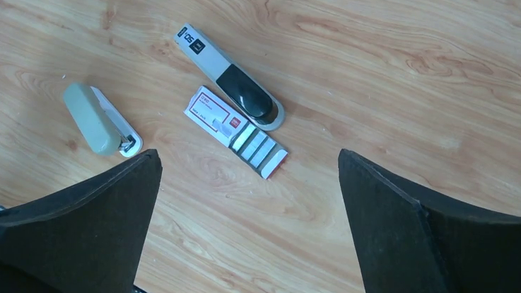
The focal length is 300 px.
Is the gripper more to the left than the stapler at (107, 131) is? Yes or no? No.
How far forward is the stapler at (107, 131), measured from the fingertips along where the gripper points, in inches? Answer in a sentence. Ignoring sideways offset, the stapler at (107, 131) is ahead of the fingertips along the tool axis by 4.4 inches.
